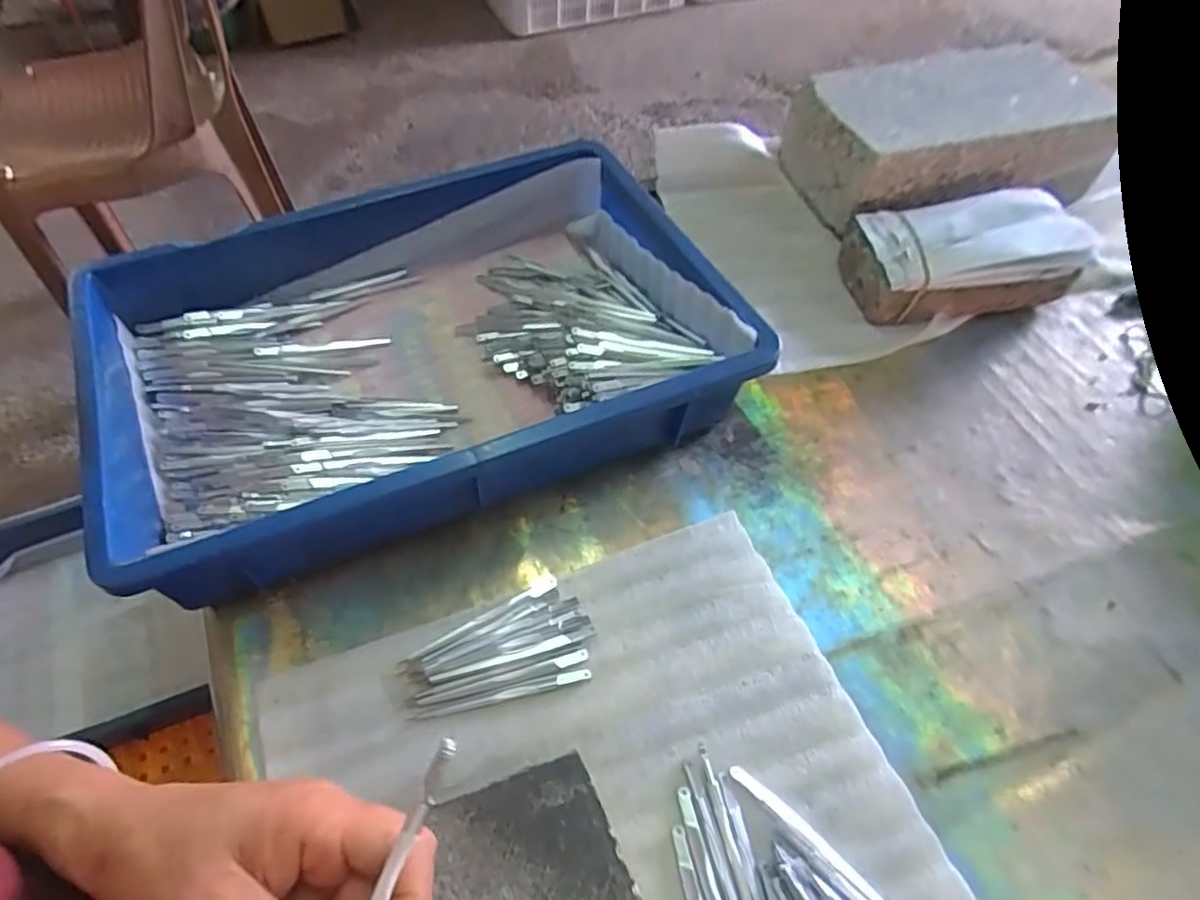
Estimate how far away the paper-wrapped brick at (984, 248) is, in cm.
52.0
